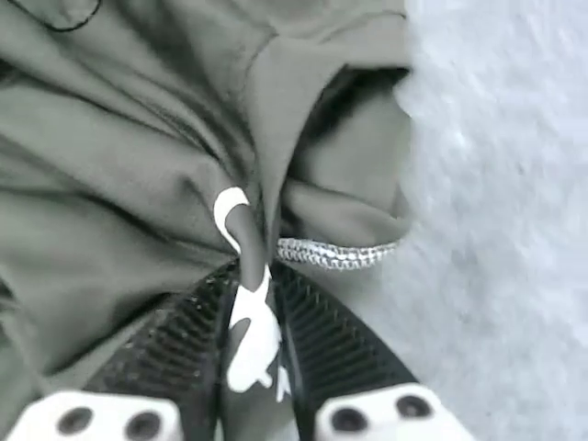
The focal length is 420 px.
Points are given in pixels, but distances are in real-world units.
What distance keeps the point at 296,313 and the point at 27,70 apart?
0.383 ft

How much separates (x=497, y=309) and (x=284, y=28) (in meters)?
0.15

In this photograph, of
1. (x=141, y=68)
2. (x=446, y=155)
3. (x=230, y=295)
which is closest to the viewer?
(x=230, y=295)

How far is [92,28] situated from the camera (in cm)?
13.8

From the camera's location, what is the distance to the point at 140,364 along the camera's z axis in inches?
3.36

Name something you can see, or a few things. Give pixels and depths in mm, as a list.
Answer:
- olive shirt (138, 184): 134 mm

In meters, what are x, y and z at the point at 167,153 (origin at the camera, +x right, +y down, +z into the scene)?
(-0.039, -0.020, 0.136)

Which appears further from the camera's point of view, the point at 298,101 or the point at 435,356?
the point at 435,356

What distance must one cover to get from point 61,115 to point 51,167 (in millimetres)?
17

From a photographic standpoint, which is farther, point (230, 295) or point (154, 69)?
point (154, 69)

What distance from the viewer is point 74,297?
0.424 ft

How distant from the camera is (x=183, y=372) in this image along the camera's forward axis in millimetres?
86

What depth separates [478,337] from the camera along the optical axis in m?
0.19

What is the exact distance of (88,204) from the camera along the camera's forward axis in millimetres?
137

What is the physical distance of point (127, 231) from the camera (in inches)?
5.41

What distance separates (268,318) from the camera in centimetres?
10.8

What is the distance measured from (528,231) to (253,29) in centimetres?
15.4

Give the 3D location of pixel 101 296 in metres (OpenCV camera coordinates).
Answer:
(-0.058, 0.025, 0.131)
